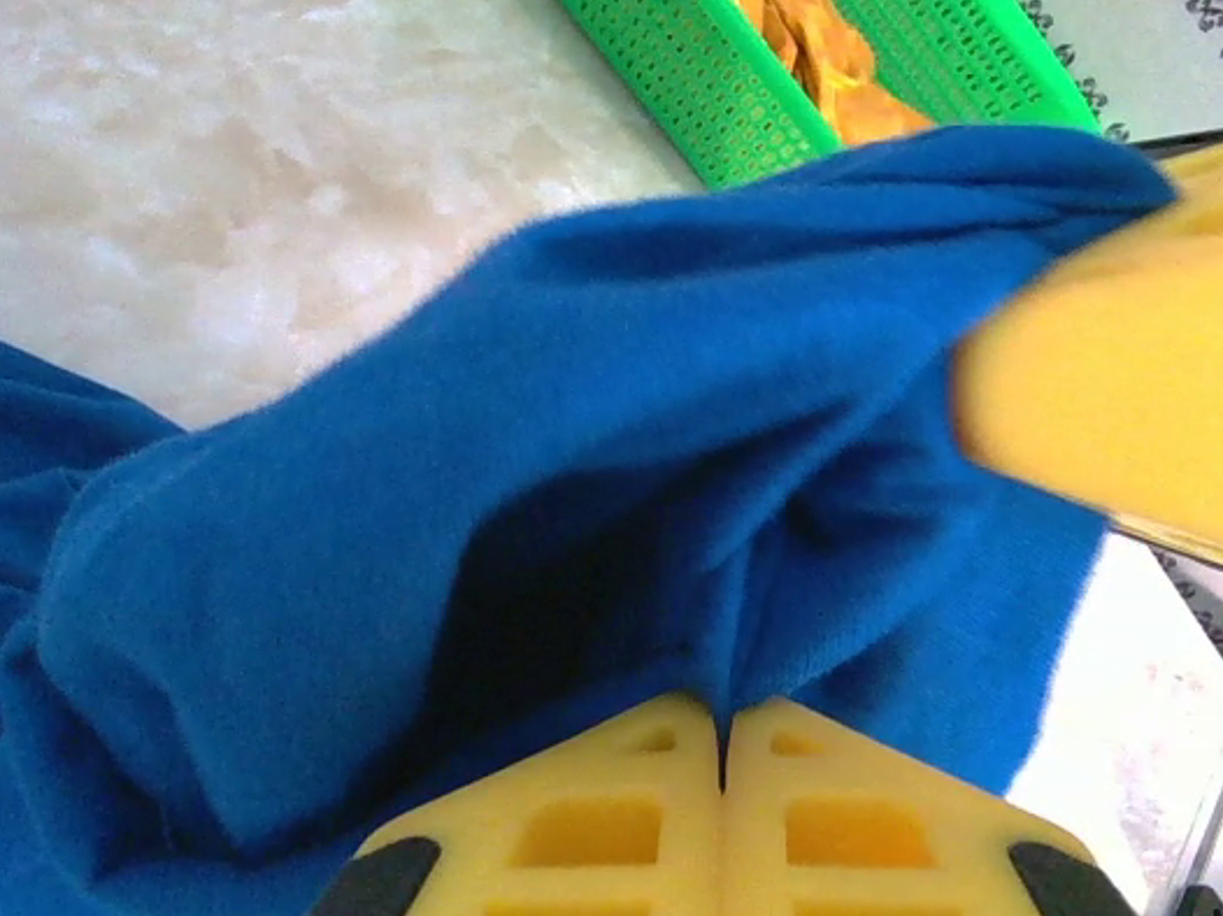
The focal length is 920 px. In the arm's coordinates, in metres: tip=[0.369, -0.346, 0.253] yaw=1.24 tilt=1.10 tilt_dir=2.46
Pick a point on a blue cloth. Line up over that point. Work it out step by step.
Blue cloth: at (649, 461)
Going straight down, the gripper lands at: (722, 746)
Offset right in the image ≈ -0.020 m
Offset up in the image ≈ 0.018 m
Image right, in the arm's axes = (cos(yaw), sin(yaw)) = (cos(1.24), sin(1.24)) = (0.325, 0.946)
Image up, in the arm's axes = (-sin(yaw), cos(yaw)) = (-0.946, 0.325)
Move = offset right × image right + offset up × image up = -0.020 × (0.325, 0.946) + 0.018 × (-0.946, 0.325) = (-0.024, -0.013) m
Goal = tip + move = (0.369, -0.346) + (-0.024, -0.013) = (0.345, -0.359) m
Length of the move = √((-0.024)² + (-0.013)²) = 0.027 m
Lined up before moving (within 0.02 m)? 0.027 ≥ 0.02, so no
